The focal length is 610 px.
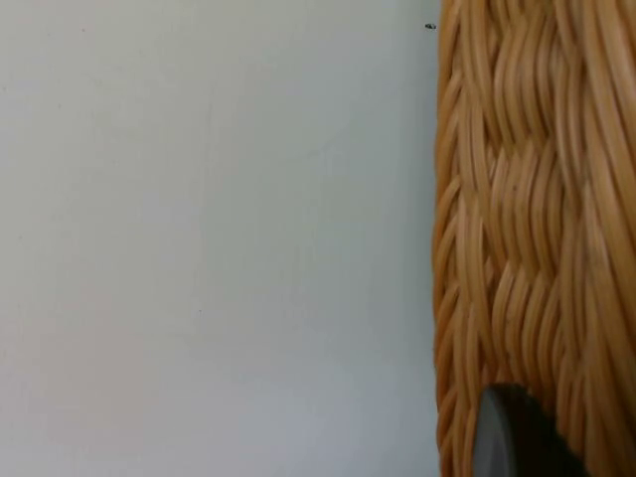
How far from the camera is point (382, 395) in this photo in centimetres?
29.4

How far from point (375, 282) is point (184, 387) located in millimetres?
101

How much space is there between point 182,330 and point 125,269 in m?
0.033

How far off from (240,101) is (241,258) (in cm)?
6.5

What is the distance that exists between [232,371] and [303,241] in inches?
2.48

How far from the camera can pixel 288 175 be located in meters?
0.263

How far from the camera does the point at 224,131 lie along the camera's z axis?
0.810ft

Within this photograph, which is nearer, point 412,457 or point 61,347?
point 61,347

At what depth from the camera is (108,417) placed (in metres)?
0.226

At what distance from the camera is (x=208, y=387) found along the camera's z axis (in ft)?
0.808

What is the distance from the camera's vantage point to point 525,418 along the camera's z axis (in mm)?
99

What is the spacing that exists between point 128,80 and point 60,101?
0.085 feet

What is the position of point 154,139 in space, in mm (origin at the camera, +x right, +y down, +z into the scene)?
(-63, -42, 232)

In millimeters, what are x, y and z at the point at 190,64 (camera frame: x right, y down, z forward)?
(-51, -72, 239)

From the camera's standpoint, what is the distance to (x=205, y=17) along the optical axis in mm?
242

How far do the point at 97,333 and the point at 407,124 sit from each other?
0.563 feet

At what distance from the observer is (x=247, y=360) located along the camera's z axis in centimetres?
25.5

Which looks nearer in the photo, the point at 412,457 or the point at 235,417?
the point at 235,417

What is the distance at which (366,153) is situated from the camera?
0.286 meters

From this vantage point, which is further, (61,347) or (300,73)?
(300,73)

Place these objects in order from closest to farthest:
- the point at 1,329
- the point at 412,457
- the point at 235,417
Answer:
the point at 1,329, the point at 235,417, the point at 412,457

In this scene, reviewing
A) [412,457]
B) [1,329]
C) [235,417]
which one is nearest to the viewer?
[1,329]

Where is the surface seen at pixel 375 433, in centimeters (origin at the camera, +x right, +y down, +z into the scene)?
(2.5, 8.8, 29.2)
